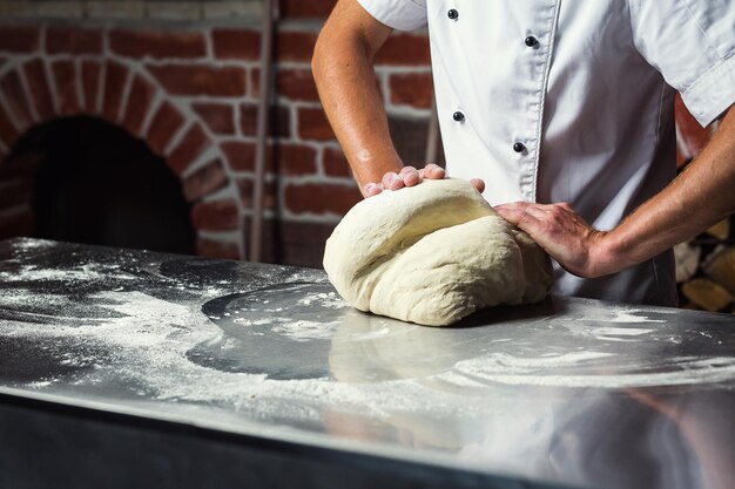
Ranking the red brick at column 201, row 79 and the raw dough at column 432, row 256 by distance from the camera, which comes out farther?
the red brick

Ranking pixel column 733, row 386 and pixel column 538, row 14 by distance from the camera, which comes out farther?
pixel column 538, row 14

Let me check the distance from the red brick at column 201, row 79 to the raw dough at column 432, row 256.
roughly 1.7 m

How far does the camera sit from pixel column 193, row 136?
roughly 3.6 m

